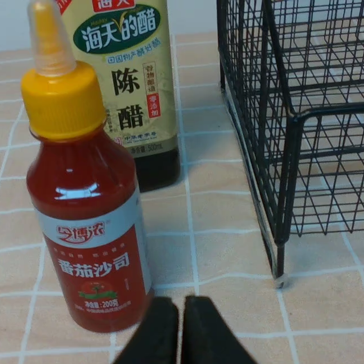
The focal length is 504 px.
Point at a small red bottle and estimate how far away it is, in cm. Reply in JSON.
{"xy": [86, 213], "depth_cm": 22.0}
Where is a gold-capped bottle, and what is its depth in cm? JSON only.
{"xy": [134, 84], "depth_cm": 30.8}
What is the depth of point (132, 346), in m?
0.091
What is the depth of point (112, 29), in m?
0.283
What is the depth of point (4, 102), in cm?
47.7
